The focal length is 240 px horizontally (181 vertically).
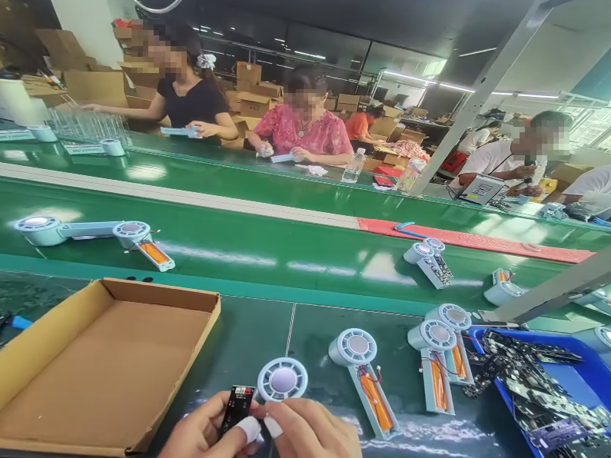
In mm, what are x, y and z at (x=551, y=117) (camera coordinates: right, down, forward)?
(1264, -764, 1177)

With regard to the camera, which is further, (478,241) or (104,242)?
(478,241)

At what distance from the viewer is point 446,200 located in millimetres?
1041

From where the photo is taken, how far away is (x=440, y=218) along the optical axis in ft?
4.386

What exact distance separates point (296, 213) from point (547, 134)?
160.1 centimetres

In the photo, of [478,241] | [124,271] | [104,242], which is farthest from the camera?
[478,241]

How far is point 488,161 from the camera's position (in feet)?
4.350

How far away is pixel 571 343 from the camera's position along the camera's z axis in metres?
0.453

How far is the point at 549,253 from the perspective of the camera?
824 mm

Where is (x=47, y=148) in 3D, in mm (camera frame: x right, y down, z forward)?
(-952, -398, 954)

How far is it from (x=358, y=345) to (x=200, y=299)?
252 mm

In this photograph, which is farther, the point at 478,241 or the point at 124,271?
the point at 478,241

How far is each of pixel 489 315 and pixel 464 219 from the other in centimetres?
89.5

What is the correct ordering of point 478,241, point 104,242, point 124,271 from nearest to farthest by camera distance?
1. point 124,271
2. point 104,242
3. point 478,241

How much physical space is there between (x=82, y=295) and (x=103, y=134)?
101.6cm

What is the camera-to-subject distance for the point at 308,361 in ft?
1.182

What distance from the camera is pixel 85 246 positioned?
0.538 metres

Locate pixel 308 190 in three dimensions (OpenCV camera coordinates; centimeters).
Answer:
(2.2, -29.6, 139.4)

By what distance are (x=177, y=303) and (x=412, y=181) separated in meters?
1.039

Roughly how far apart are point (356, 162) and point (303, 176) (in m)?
0.265

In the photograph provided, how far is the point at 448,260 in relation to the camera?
76.2cm

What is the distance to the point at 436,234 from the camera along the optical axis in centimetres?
77.5
